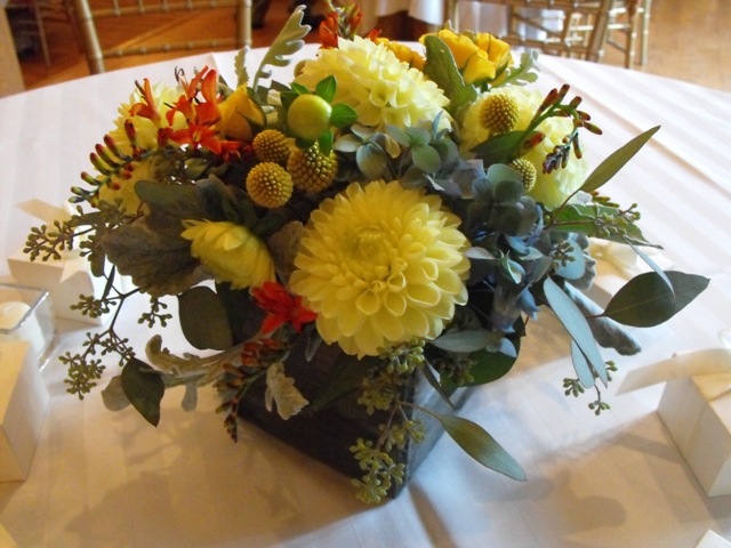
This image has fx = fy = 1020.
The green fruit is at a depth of 0.589m.
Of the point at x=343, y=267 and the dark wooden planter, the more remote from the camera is the dark wooden planter.
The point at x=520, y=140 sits 0.647m from the camera.
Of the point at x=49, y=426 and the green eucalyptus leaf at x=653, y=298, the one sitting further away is the point at x=49, y=426.
